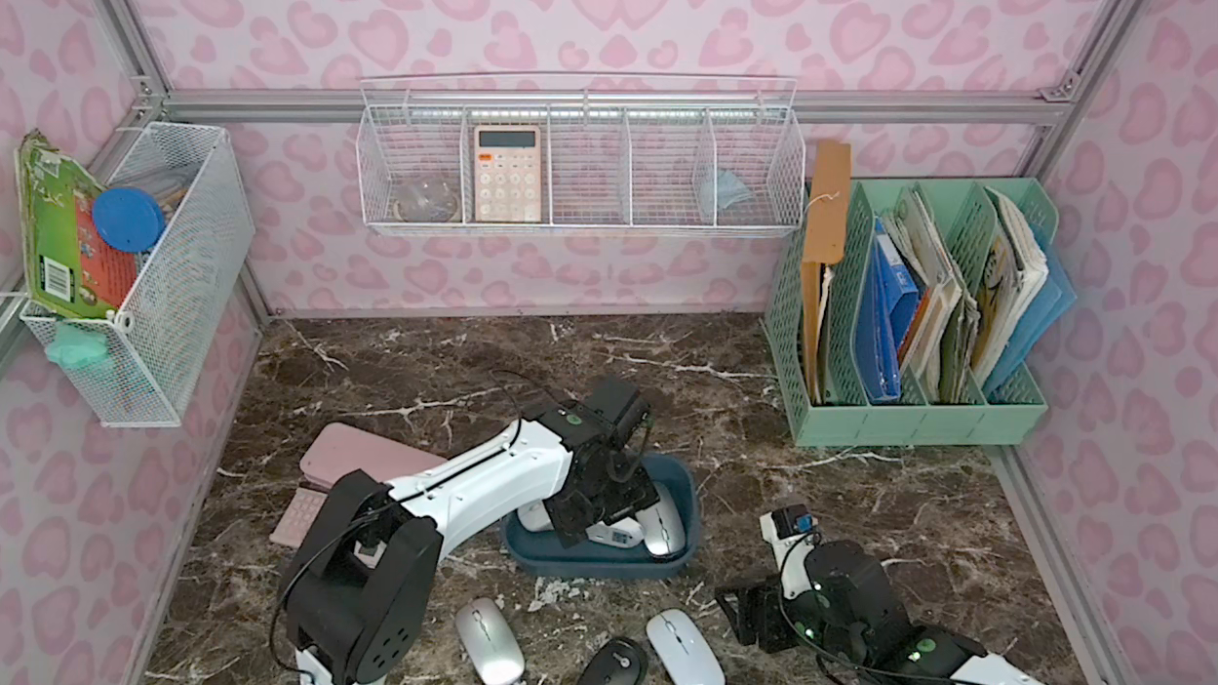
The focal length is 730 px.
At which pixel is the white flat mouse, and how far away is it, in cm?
(682, 646), 85.3 cm
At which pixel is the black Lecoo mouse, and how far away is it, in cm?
(607, 681), 83.4 cm
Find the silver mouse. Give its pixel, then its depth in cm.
(491, 645), 86.0 cm
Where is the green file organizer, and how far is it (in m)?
(905, 312), 0.966 m
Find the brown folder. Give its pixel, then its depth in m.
(826, 243), 0.835 m
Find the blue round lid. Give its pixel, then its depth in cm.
(129, 220), 76.2 cm
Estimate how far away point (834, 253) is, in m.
0.819
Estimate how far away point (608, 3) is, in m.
0.897
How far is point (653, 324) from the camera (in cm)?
121.5
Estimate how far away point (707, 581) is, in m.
0.931
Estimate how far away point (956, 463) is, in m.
1.036
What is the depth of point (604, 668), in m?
0.844
